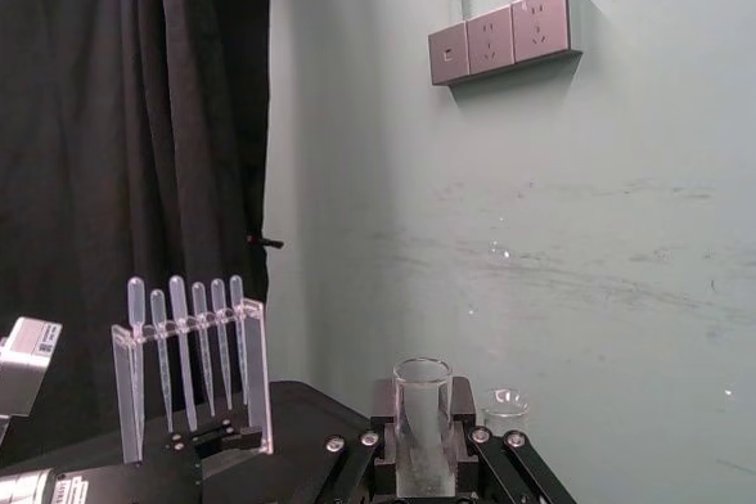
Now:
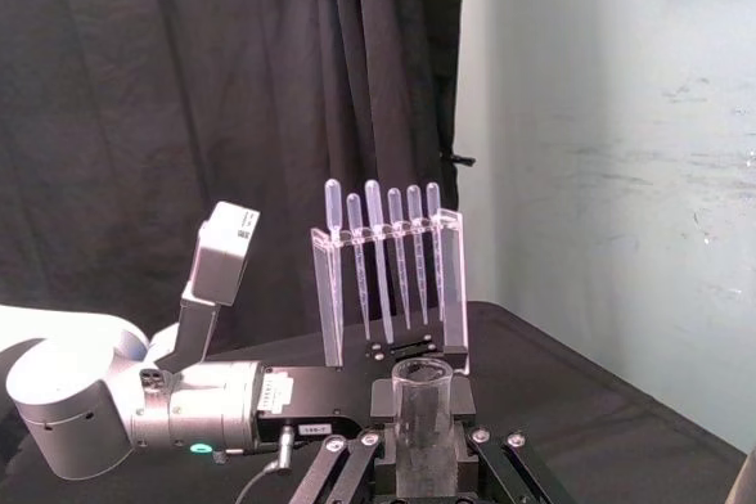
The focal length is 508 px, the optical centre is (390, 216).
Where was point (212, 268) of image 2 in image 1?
[10, 383]
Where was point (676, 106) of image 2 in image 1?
[443, 203]
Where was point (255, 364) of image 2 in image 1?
[46, 472]
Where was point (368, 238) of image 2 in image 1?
[172, 332]
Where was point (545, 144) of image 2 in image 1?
[346, 230]
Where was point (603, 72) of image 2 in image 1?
[389, 171]
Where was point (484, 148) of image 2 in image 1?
[292, 231]
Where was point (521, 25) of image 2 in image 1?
[322, 124]
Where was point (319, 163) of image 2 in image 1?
[120, 249]
